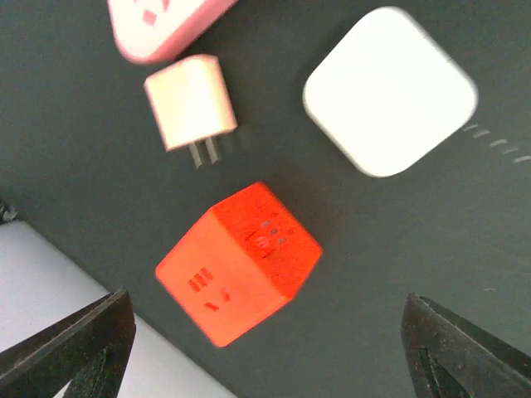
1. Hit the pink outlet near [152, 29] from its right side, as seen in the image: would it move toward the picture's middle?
no
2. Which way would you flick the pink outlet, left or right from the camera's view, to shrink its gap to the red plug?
right
